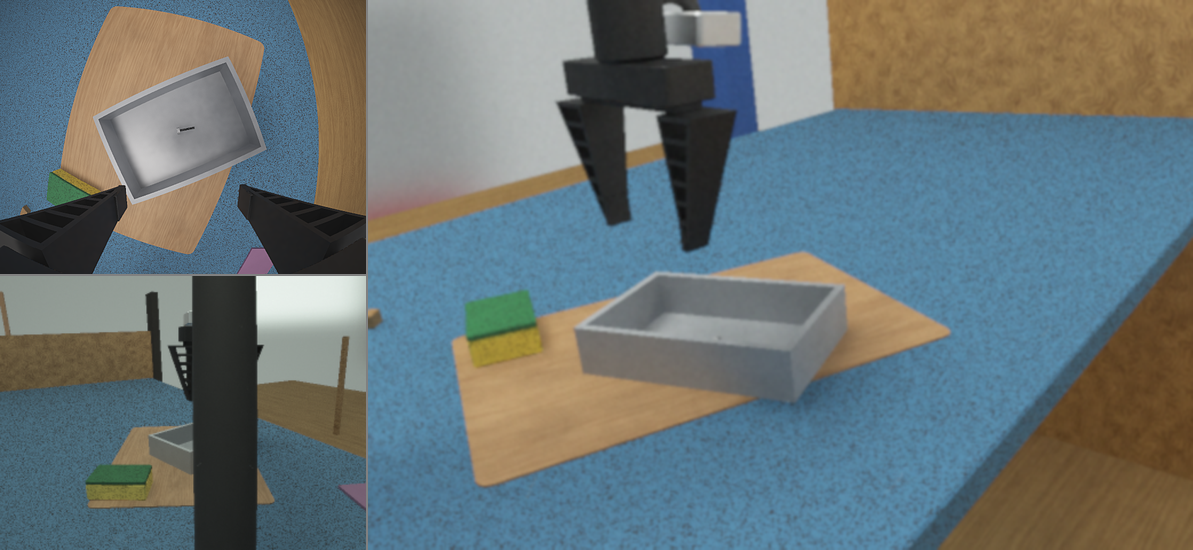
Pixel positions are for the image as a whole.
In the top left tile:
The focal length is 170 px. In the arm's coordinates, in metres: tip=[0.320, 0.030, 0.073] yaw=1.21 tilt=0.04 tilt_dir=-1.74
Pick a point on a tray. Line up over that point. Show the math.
Tray: at (189, 153)
Going straight down, the gripper lands at: (183, 164)
Offset right in the image ~ 0.009 m
Offset up in the image ~ 0.017 m
Image right, in the arm's axes = (cos(yaw), sin(yaw)) = (cos(1.21), sin(1.21)) = (0.353, 0.936)
Image up, in the arm's axes = (-sin(yaw), cos(yaw)) = (-0.936, 0.353)
Move = offset right * image right + offset up * image up = 0.009 * (0.353, 0.936) + 0.017 * (-0.936, 0.353) = (-0.013, 0.014) m
New position = tip + move = (0.320, 0.030) + (-0.013, 0.014) = (0.307, 0.044) m
Distance to move = sqrt((-0.013)**2 + 0.014**2) = 0.019 m
Lined up before the move (within 0.02 m)? 0.019 < 0.02, so yes
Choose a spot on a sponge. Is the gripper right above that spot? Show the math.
Sponge: at (66, 188)
Going straight down, the gripper lands at: (183, 164)
Offset right in the image ~ -0.184 m
Offset up in the image ~ -0.039 m
Image right, in the arm's axes = (cos(yaw), sin(yaw)) = (cos(1.21), sin(1.21)) = (0.353, 0.936)
Image up, in the arm's axes = (-sin(yaw), cos(yaw)) = (-0.936, 0.353)
Move = offset right * image right + offset up * image up = -0.184 * (0.353, 0.936) + (-0.039) * (-0.936, 0.353) = (-0.028, -0.186) m
New position = tip + move = (0.320, 0.030) + (-0.028, -0.186) = (0.292, -0.156) m
Distance to move = sqrt((-0.028)**2 + (-0.186)**2) = 0.188 m
Lined up (within 0.02 m)? 0.188 >= 0.02, so no
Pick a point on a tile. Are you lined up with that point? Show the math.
Tile: at (256, 262)
Going straight down, the gripper lands at: (183, 164)
Offset right in the image ~ 0.153 m
Offset up in the image ~ -0.215 m
Image right, in the arm's axes = (cos(yaw), sin(yaw)) = (cos(1.21), sin(1.21)) = (0.353, 0.936)
Image up, in the arm's axes = (-sin(yaw), cos(yaw)) = (-0.936, 0.353)
Move = offset right * image right + offset up * image up = 0.153 * (0.353, 0.936) + (-0.215) * (-0.936, 0.353) = (0.255, 0.067) m
New position = tip + move = (0.320, 0.030) + (0.255, 0.067) = (0.575, 0.097) m
Distance to move = sqrt(0.255**2 + 0.067**2) = 0.264 m
Lined up (within 0.02 m)? 0.264 >= 0.02, so no
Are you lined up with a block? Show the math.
Block: at (25, 210)
Going straight down, the gripper lands at: (183, 164)
Offset right in the image ~ -0.352 m
Offset up in the image ~ -0.126 m
Image right, in the arm's axes = (cos(yaw), sin(yaw)) = (cos(1.21), sin(1.21)) = (0.353, 0.936)
Image up, in the arm's axes = (-sin(yaw), cos(yaw)) = (-0.936, 0.353)
Move = offset right * image right + offset up * image up = -0.352 * (0.353, 0.936) + (-0.126) * (-0.936, 0.353) = (-0.006, -0.374) m
New position = tip + move = (0.320, 0.030) + (-0.006, -0.374) = (0.314, -0.344) m
Distance to move = sqrt((-0.006)**2 + (-0.374)**2) = 0.374 m
Lined up (within 0.02 m)? 0.374 >= 0.02, so no
